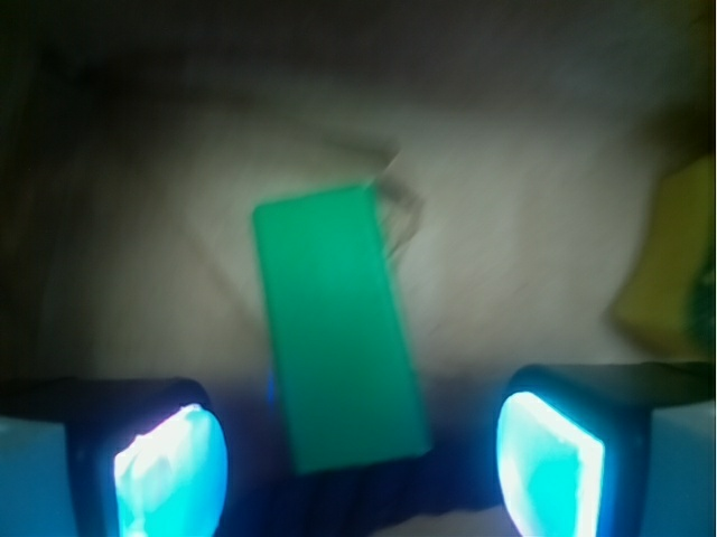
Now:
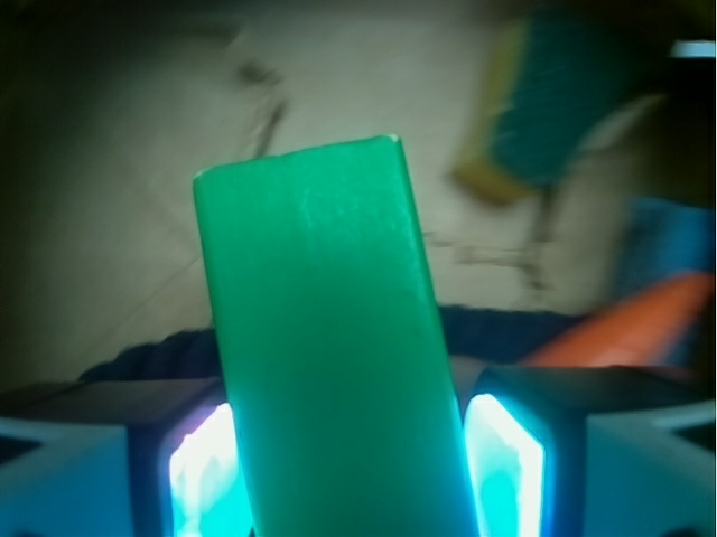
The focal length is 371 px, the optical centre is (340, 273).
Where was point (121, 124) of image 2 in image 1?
[214, 208]
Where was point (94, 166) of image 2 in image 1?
[176, 257]
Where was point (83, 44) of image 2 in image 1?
[170, 98]
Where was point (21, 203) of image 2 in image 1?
[80, 293]
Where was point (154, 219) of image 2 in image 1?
[246, 332]
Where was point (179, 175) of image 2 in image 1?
hidden
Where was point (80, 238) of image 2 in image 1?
[151, 346]
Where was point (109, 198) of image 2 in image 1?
[192, 300]
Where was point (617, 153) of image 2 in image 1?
out of view
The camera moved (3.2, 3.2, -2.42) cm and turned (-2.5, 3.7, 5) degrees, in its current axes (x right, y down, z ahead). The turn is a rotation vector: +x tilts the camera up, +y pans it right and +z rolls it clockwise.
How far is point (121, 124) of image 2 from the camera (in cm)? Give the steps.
In image 1: (214, 208)
Lens distortion: too large to triangulate
Depth ≈ 12.0 cm
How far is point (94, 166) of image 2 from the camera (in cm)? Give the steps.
In image 1: (176, 257)
Lens distortion: too large to triangulate
Depth ≈ 12.0 cm
